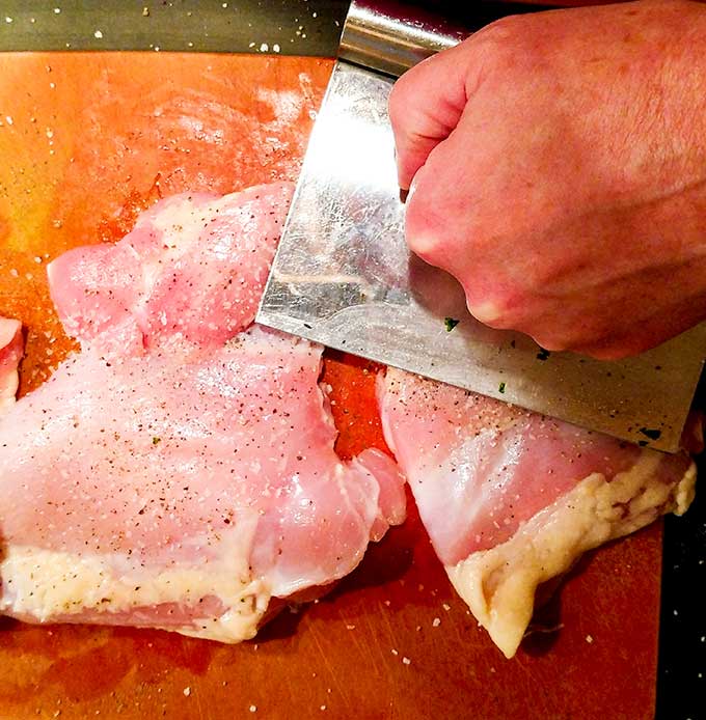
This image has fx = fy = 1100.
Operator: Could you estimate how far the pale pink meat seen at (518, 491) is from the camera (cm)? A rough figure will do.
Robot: 38 cm
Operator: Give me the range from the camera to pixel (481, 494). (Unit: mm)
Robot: 382 mm
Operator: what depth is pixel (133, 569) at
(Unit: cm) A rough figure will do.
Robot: 38 cm
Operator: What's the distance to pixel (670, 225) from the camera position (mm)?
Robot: 290 mm
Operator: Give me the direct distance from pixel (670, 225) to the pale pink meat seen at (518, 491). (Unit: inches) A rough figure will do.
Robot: 5 in
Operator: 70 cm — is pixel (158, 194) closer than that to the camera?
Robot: yes
